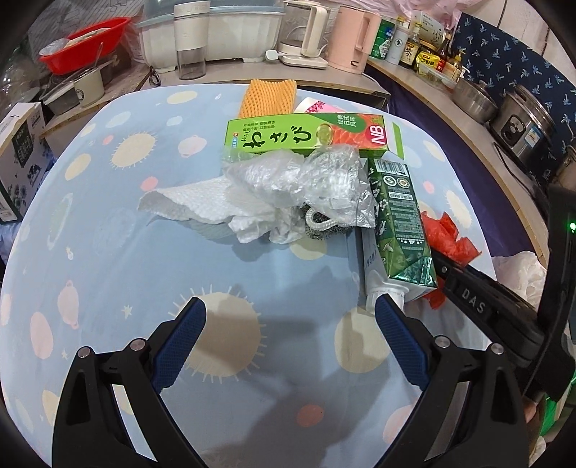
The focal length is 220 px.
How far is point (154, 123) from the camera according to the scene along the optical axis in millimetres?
237

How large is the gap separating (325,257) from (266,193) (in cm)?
8.3

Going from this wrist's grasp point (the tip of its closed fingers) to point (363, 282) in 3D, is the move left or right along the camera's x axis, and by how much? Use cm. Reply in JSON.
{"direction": "right", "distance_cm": 6.2}

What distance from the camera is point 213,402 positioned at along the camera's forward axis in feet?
0.36

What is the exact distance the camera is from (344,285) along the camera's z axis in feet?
0.55

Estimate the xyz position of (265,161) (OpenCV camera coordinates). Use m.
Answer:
(-0.013, -0.041, 0.122)

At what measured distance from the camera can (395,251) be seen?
0.14 m

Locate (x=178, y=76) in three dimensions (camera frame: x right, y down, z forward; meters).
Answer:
(-0.277, -0.392, 0.398)

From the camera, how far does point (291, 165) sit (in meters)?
0.12

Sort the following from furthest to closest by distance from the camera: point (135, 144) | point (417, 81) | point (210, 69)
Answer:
point (417, 81) → point (210, 69) → point (135, 144)

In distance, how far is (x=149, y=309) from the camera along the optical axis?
0.13 m

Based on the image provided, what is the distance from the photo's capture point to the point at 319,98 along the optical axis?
32.2 centimetres

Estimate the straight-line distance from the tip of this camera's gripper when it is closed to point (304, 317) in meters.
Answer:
0.03

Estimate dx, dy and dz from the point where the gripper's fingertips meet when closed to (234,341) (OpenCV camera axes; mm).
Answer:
(-36, 38, 3)

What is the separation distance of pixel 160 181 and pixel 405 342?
232mm

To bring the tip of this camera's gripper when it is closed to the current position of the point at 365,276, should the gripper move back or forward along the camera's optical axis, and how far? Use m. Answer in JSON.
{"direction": "forward", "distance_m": 0.038}

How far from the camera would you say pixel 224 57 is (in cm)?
44.5

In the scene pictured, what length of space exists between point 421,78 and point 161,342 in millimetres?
1000

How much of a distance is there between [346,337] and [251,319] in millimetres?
71

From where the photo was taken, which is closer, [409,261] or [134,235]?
[409,261]

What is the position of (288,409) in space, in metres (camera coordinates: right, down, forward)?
(0.000, 0.118, 0.114)

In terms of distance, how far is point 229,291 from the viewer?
0.495 ft

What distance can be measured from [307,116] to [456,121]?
518mm

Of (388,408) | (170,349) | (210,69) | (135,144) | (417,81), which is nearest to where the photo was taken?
(170,349)

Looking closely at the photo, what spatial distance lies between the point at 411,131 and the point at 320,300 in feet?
1.18

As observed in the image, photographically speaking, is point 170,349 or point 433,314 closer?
point 170,349

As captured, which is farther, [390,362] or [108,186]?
[108,186]
